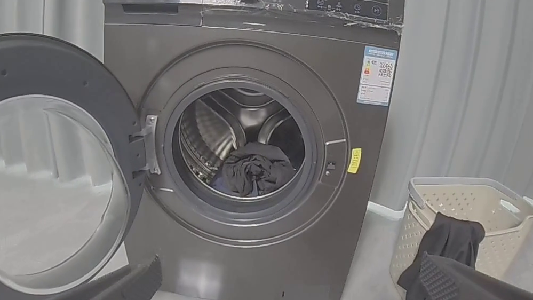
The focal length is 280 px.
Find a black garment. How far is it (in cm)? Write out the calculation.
Position in the image: (259, 168)
Opposite edges: (224, 187), (284, 154)
Size in the image = √((284 - 224)² + (187 - 154)²) = 68 px
True size ≈ 17.8 cm
Depth = focal length × true size / size in the image = 280 × 17.8 / 68 = 73.3 cm
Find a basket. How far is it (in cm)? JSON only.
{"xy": [504, 214], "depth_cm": 75.7}
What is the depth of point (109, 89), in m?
0.431
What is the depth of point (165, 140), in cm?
56.1
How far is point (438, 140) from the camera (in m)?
1.163
